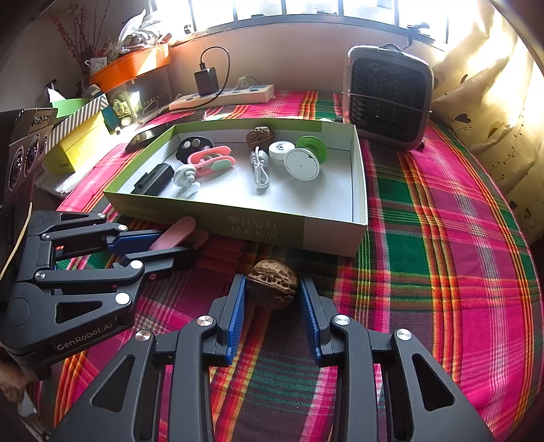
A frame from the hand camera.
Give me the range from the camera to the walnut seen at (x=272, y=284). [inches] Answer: 4.3 in
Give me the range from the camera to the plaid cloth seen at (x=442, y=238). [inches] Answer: 5.5 in
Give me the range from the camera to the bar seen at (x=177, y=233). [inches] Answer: 5.4 in
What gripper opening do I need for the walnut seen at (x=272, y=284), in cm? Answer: 2.9 cm
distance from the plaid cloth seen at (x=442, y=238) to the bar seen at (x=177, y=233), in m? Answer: 0.219 m
